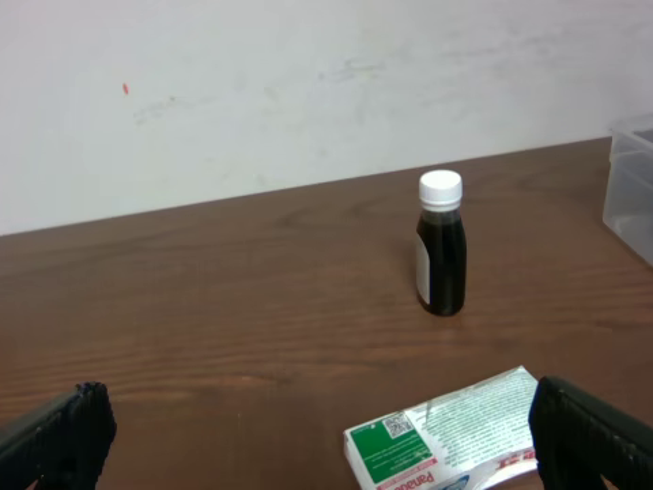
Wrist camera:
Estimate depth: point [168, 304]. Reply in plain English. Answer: Along the camera's viewing axis, point [168, 304] is 42.5 centimetres out.
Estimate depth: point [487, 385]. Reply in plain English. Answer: Along the camera's viewing axis, point [487, 385] is 26.6 centimetres out.
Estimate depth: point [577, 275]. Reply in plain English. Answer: Along the camera's viewing axis, point [577, 275] is 38.4 centimetres out.
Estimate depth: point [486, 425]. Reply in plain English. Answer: Along the camera's viewing axis, point [486, 425] is 24.0 centimetres out.
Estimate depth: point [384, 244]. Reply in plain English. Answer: Along the camera's viewing axis, point [384, 244] is 46.5 centimetres out.
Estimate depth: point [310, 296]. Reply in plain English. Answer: Along the camera's viewing axis, point [310, 296] is 40.7 centimetres out.
